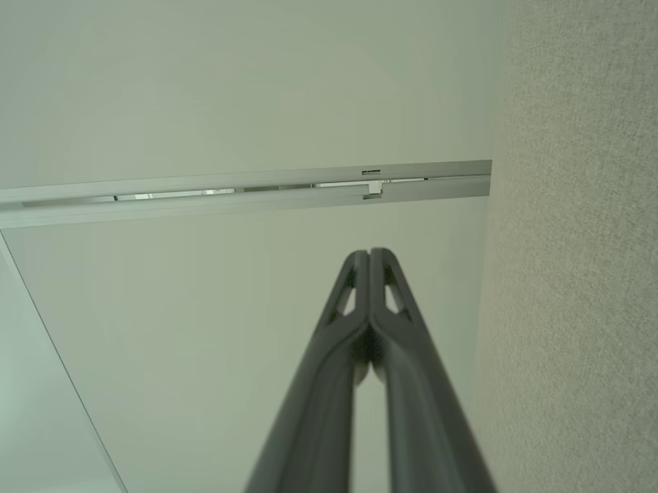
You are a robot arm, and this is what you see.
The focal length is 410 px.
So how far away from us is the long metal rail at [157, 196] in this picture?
23.4 in.
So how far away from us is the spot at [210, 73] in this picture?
19.8 in.
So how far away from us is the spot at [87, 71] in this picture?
19.4 in.
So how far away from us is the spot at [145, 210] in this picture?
23.5 in.
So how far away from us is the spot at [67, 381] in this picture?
29.4 in.
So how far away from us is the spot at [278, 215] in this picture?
24.1 in.
